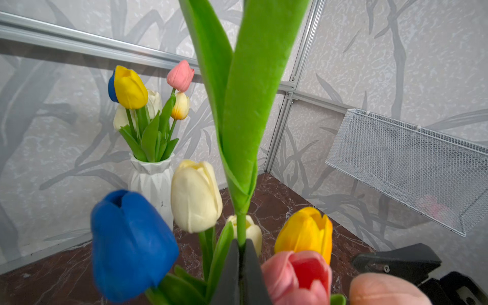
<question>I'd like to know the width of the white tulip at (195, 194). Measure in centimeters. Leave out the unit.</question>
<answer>3.0</answer>
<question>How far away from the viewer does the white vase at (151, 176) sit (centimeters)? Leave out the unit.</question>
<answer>29.3</answer>
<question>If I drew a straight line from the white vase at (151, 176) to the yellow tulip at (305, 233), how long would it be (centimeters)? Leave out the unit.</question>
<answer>27.0</answer>
